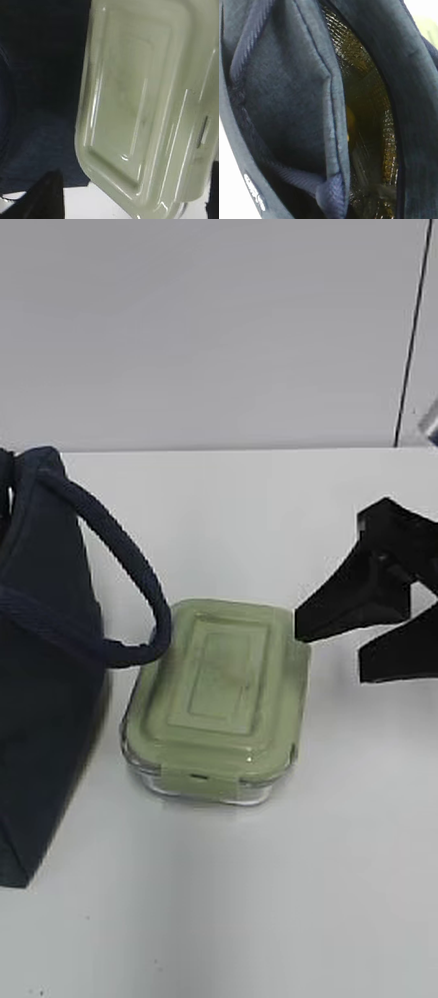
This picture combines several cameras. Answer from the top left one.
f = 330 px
The end effector points straight at the box at x=146, y=86 after shifting 0.7 cm right and 1.5 cm up.
Along where the gripper points, the separation between its tips and the box at x=146, y=86 is 7.5 cm.
